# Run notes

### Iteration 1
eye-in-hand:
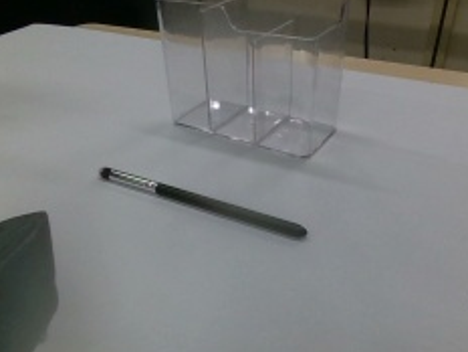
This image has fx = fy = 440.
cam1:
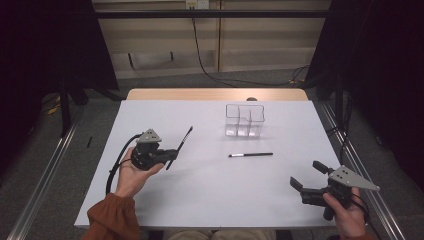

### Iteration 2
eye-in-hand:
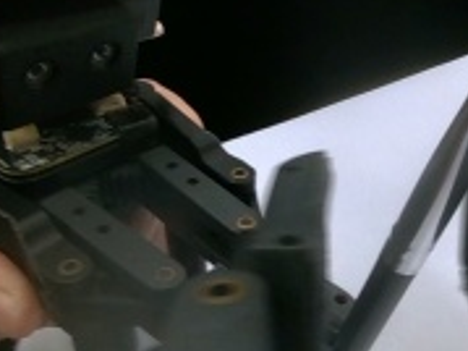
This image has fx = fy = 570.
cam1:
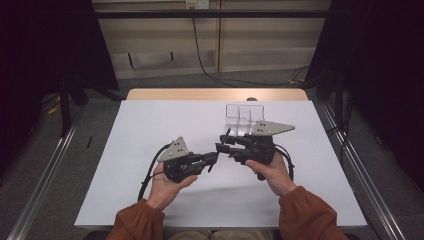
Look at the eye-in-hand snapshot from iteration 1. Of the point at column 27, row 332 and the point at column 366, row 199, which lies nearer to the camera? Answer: The point at column 27, row 332.
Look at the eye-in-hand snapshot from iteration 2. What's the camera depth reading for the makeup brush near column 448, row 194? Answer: 2.7 inches.
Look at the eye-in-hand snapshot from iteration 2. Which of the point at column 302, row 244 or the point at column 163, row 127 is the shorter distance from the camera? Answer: The point at column 302, row 244.
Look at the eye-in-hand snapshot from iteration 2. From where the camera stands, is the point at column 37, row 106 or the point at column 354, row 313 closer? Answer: The point at column 354, row 313.
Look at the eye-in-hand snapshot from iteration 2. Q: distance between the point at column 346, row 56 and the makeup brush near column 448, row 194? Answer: 35.4 inches.
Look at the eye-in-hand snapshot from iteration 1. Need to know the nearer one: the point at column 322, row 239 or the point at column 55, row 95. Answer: The point at column 322, row 239.
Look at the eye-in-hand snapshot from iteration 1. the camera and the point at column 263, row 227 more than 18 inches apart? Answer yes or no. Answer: No.
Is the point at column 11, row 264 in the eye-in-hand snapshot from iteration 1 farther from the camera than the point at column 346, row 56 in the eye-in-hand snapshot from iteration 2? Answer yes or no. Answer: No.
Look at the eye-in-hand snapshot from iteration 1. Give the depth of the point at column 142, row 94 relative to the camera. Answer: 17.1 inches.
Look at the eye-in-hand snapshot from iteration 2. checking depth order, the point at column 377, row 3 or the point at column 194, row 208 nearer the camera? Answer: The point at column 194, row 208.
